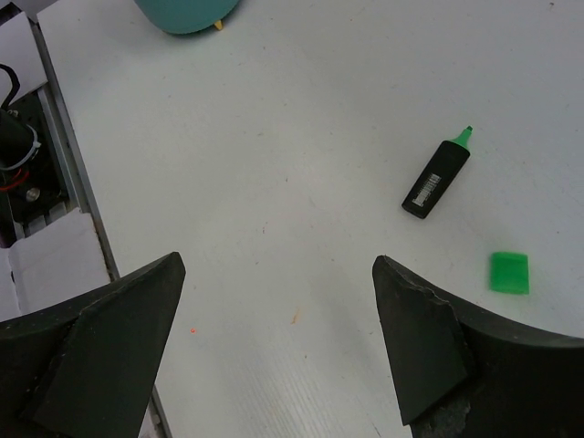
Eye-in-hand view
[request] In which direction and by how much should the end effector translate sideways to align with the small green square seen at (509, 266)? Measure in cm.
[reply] Estimate: 17.7 centimeters right.
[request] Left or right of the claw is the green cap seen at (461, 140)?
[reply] The answer is right.
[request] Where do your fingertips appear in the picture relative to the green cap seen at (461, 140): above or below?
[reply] In the picture, the fingertips are below the green cap seen at (461, 140).
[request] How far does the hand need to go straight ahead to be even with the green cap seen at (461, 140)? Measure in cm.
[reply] Around 18.5 centimeters forward.
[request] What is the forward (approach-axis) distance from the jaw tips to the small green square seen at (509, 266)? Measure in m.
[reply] 0.070 meters more.
